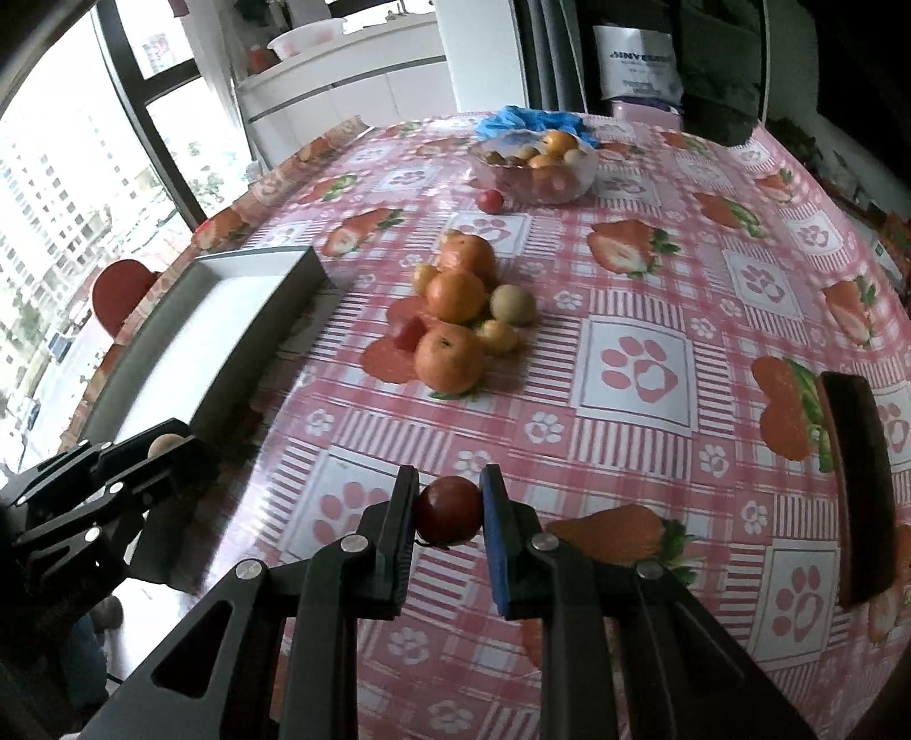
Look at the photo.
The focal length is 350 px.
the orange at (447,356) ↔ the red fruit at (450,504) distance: 8.8 centimeters
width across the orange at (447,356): 3.6 centimeters
